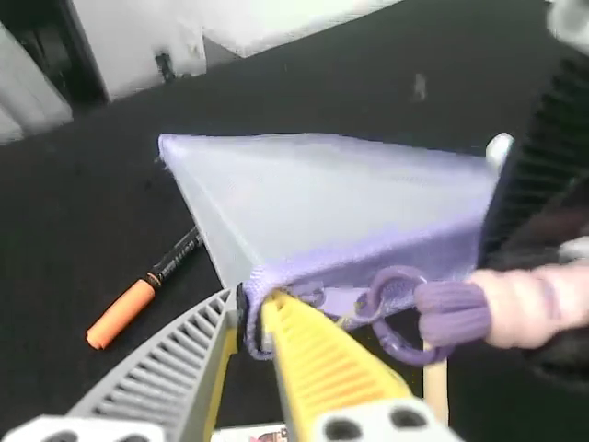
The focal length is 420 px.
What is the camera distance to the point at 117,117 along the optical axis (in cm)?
36.4

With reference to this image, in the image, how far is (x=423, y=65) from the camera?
393 millimetres

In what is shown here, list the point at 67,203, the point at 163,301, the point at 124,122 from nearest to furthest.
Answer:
the point at 163,301 < the point at 67,203 < the point at 124,122

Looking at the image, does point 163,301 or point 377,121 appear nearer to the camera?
point 163,301

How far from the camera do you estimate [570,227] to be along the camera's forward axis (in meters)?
0.093

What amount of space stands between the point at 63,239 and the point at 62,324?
64 mm

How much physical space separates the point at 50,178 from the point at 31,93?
225 mm

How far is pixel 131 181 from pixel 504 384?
26.7 cm

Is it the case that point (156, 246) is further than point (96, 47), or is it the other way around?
point (96, 47)

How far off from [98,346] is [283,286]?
14.7cm

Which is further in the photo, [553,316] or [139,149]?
[139,149]

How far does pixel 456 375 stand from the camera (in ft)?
0.679

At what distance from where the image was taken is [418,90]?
0.368m

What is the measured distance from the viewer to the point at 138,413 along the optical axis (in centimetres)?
7.7

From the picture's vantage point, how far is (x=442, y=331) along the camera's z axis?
0.094m

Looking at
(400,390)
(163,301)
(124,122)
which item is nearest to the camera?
(400,390)

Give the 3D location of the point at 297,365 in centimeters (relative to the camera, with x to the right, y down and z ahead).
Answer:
(0.3, 3.2, 9.1)

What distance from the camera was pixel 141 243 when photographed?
0.272 m

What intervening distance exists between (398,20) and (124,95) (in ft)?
0.964

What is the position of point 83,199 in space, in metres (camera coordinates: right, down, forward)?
(-0.143, -0.012, 0.301)

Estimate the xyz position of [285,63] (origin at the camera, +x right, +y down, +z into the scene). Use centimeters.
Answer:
(0.2, -14.8, 40.7)

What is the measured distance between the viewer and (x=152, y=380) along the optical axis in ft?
0.283
